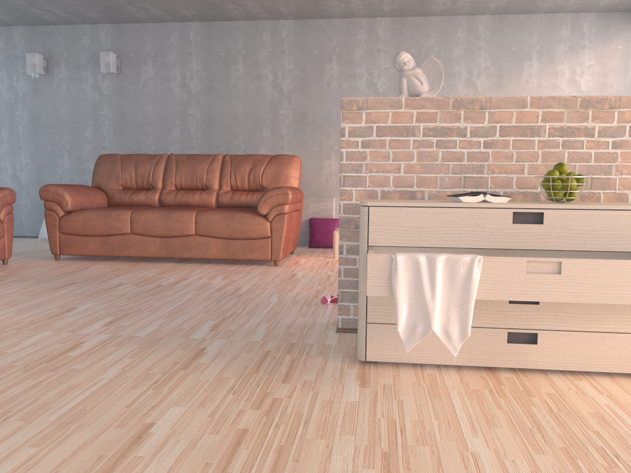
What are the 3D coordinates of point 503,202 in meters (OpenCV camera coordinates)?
(0.70, -0.13, 2.05)

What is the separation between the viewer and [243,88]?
20.1 ft

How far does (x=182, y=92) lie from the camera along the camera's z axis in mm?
6196

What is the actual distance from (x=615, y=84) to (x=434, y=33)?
193 cm

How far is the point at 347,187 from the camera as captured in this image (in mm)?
2441

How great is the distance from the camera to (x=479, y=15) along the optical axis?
5.76 m

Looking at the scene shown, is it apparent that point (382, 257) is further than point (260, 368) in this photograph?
No

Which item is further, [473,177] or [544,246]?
[473,177]

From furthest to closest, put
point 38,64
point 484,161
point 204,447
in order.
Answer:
point 38,64, point 484,161, point 204,447

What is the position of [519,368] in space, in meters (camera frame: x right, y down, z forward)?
(0.76, 0.49, 2.03)

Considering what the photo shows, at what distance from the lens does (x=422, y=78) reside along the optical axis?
2416mm

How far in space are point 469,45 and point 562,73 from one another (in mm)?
1006

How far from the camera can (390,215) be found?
1.98 metres

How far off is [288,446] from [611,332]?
1254 mm

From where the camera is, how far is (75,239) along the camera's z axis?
465cm

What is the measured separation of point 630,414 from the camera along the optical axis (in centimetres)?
163

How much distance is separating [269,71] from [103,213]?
2.54m

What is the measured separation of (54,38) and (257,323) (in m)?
5.30

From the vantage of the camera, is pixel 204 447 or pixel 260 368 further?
pixel 260 368

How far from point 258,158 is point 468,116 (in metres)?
3.12

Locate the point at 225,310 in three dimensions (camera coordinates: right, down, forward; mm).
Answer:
(-479, 394, 2921)

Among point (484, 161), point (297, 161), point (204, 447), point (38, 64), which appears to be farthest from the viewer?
point (38, 64)

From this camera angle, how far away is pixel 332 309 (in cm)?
296
